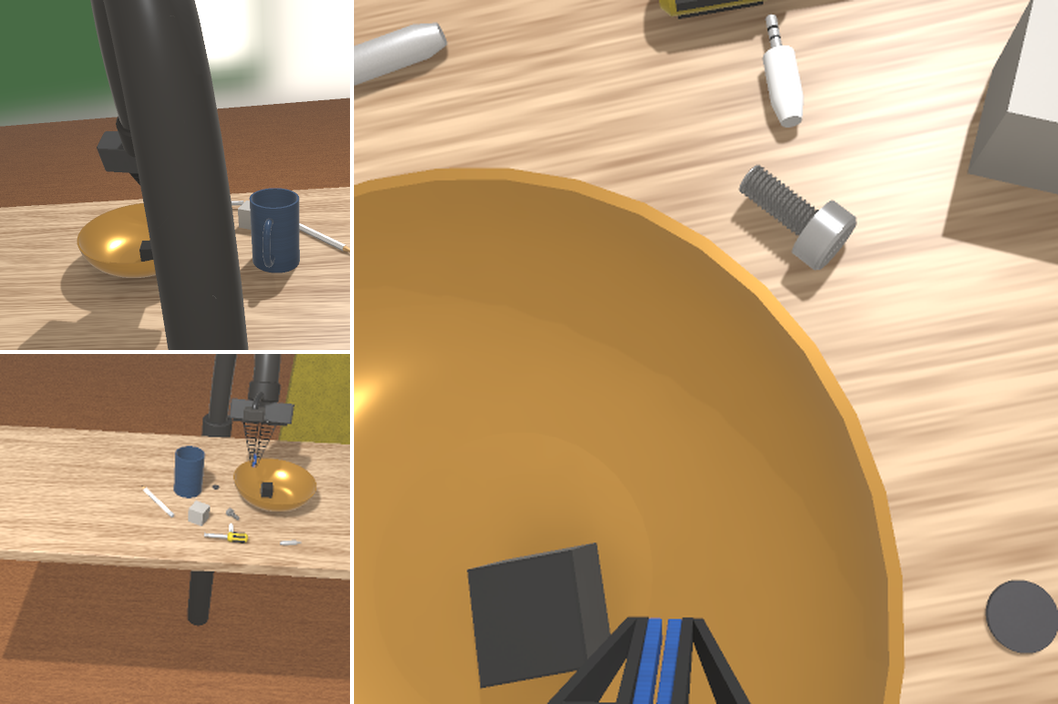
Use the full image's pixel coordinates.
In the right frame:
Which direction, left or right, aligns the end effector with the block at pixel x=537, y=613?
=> Left
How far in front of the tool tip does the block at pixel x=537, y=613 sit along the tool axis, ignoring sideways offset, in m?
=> 0.044 meters
